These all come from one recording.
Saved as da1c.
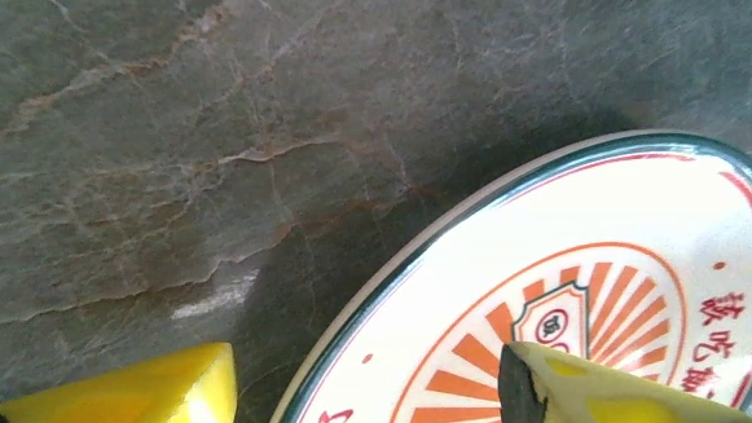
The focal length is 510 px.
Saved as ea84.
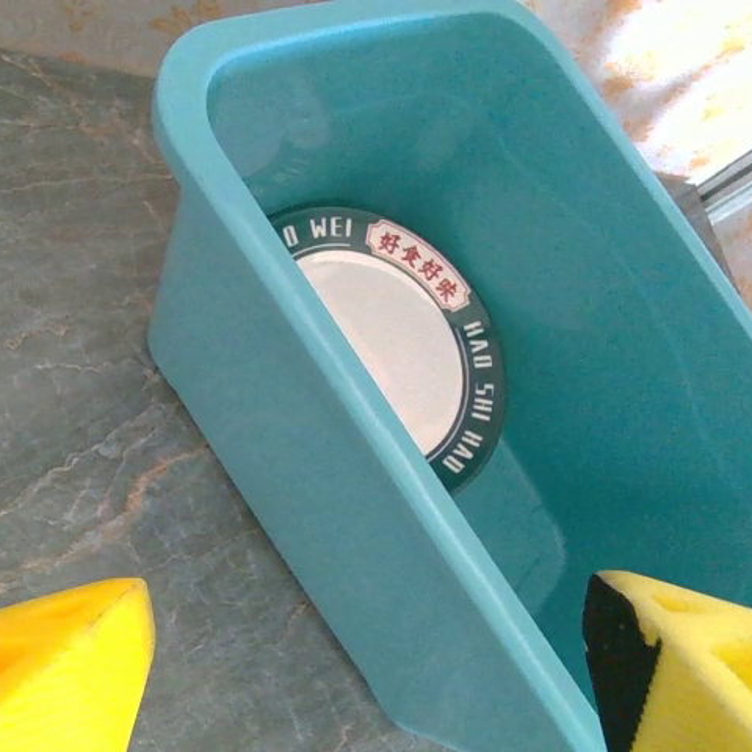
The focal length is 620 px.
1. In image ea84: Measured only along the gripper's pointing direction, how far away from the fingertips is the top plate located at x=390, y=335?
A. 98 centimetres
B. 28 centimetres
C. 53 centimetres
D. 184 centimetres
B
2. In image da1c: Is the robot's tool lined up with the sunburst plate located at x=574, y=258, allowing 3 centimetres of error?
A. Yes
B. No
B
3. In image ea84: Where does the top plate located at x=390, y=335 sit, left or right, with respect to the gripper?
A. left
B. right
B
